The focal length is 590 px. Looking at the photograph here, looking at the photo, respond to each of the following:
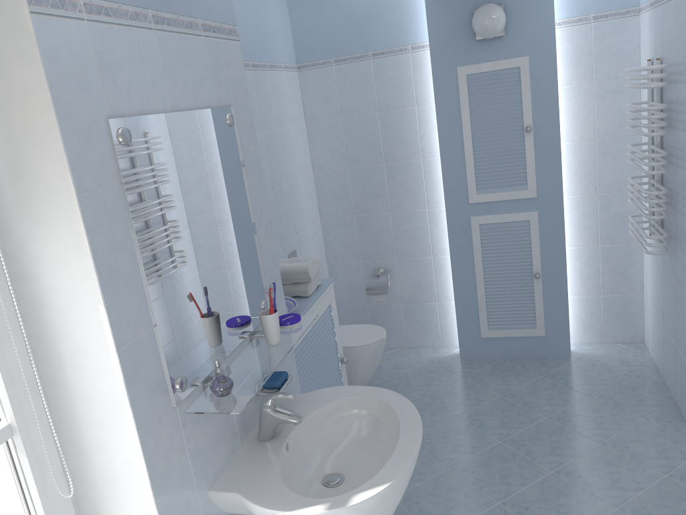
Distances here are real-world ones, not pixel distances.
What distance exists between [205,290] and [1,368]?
53 cm

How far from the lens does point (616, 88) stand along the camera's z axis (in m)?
3.48

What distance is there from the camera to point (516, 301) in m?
3.79

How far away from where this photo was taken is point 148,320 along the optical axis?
4.44 ft

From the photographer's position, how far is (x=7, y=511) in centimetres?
121

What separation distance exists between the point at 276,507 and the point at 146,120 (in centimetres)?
98

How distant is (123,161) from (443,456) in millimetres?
2285

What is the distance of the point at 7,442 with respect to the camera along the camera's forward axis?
1.22m

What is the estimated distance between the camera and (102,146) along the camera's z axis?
1.24 meters

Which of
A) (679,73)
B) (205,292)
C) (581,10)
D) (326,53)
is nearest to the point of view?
(205,292)

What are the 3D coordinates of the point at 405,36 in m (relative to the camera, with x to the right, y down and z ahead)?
(0.39, -1.37, 3.70)

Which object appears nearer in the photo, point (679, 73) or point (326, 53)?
point (679, 73)

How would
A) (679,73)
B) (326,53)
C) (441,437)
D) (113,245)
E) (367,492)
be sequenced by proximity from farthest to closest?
(326,53), (441,437), (679,73), (367,492), (113,245)

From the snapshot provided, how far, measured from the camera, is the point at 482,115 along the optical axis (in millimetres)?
3525

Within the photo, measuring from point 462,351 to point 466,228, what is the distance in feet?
2.78

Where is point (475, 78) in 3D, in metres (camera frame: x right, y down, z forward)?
(0.78, -1.04, 3.48)

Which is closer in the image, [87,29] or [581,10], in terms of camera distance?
[87,29]

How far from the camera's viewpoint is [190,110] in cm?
158

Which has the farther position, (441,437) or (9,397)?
(441,437)

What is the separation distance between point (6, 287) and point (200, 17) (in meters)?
0.92

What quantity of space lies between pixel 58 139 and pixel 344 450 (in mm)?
1238

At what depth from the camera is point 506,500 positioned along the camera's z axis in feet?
8.52

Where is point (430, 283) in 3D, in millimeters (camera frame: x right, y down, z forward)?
(605, 178, 4108)
